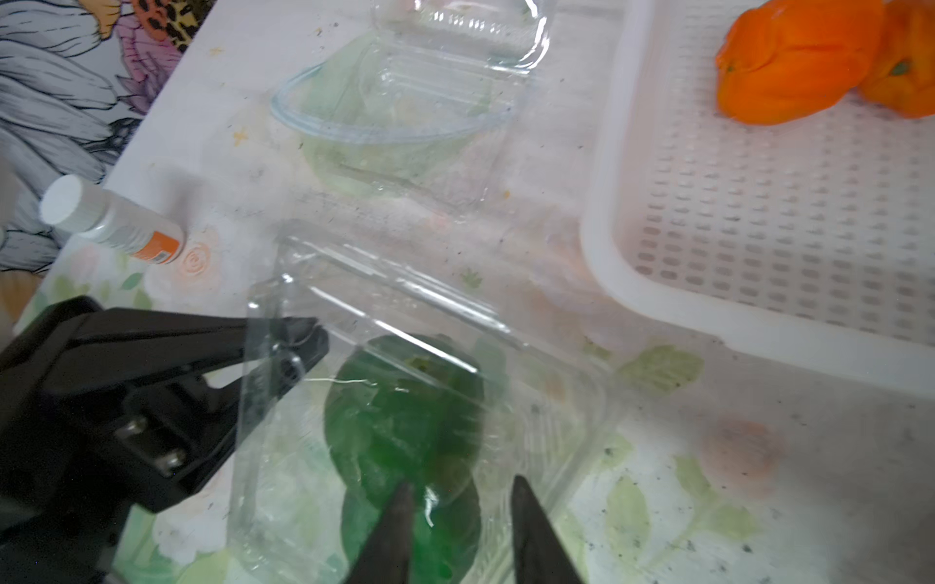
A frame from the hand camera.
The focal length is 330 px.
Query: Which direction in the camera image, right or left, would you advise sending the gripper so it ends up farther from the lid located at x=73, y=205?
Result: right
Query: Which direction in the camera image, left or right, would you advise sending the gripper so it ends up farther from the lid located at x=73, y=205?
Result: right
